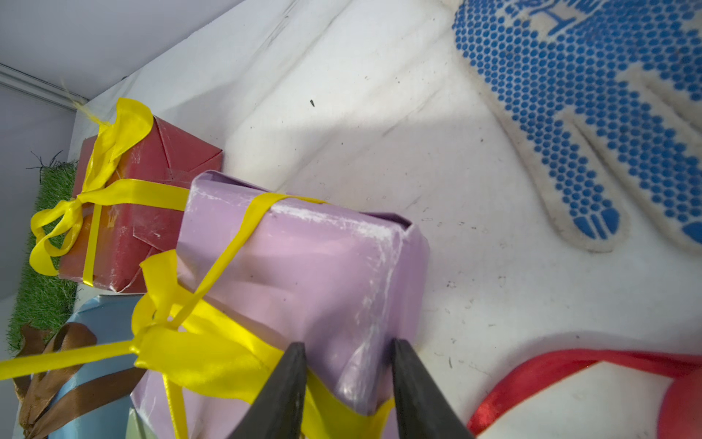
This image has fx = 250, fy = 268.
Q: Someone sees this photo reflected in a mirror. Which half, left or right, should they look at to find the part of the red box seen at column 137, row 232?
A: Right.
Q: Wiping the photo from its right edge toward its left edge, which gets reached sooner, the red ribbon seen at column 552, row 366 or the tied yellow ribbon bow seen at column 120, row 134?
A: The red ribbon.
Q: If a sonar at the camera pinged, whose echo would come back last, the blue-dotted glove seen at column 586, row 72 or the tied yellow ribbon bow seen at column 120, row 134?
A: The tied yellow ribbon bow.
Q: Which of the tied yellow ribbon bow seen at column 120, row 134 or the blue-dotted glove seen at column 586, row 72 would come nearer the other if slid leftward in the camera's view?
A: The blue-dotted glove.
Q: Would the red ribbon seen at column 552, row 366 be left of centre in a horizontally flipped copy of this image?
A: Yes.
